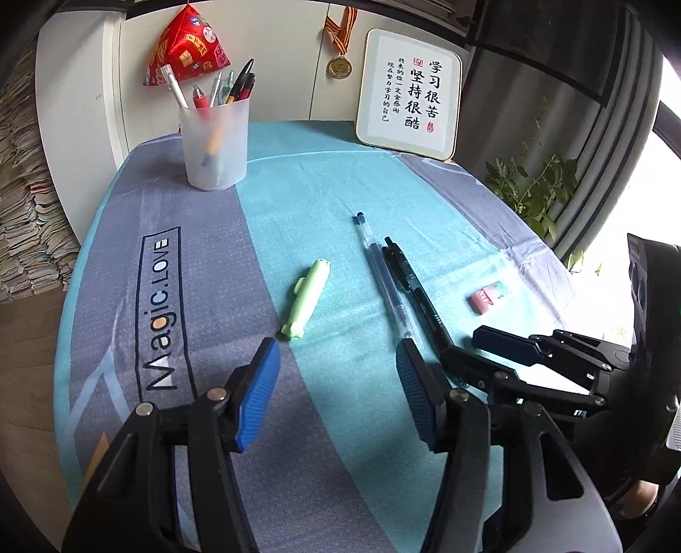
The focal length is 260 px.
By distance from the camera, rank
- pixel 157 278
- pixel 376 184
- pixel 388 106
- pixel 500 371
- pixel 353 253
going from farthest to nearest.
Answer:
pixel 388 106, pixel 376 184, pixel 353 253, pixel 157 278, pixel 500 371

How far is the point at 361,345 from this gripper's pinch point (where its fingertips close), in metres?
0.034

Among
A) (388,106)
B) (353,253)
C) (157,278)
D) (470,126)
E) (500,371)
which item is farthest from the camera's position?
(470,126)

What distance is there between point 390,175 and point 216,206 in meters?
0.225

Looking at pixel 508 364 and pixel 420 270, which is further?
pixel 420 270

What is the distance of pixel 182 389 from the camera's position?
0.117 meters

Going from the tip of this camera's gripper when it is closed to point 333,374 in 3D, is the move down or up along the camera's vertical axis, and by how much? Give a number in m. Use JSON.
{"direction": "down", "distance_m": 0.021}

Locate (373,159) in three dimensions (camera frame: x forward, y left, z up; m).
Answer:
(0.355, -0.046, 0.174)

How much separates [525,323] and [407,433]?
0.160 m

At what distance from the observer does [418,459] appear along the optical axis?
0.383 feet

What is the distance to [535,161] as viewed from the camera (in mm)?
574

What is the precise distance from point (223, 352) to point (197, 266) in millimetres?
75

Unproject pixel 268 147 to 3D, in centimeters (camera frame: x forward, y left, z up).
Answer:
(33.0, 10.5, 18.7)

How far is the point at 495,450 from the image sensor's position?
121 millimetres

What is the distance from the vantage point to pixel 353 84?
585 mm

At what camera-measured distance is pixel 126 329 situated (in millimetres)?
129

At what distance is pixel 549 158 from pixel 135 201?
95.2cm

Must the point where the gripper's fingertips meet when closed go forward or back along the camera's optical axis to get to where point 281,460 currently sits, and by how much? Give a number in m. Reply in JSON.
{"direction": "back", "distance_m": 0.024}

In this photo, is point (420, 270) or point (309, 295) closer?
point (309, 295)

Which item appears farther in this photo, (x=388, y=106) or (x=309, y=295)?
(x=388, y=106)

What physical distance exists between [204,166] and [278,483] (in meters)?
0.273

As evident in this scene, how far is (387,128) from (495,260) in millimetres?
282

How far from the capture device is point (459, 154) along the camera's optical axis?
87.1 cm

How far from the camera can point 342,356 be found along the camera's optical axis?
0.154 meters

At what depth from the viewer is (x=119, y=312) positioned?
0.134 meters

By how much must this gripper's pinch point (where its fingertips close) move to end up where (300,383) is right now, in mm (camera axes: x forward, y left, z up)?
(7, 23, -24)

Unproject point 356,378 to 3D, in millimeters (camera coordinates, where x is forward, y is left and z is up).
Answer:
(146, -8, -59)
